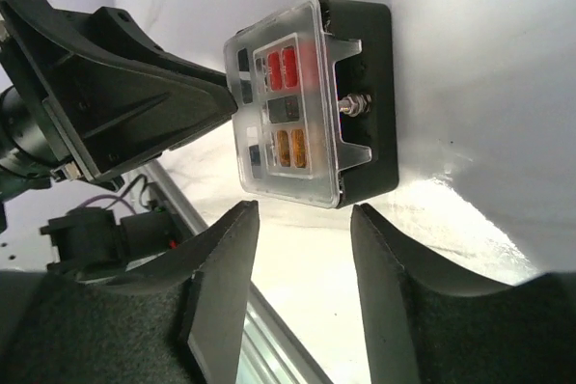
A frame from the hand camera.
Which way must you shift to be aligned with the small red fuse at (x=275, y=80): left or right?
left
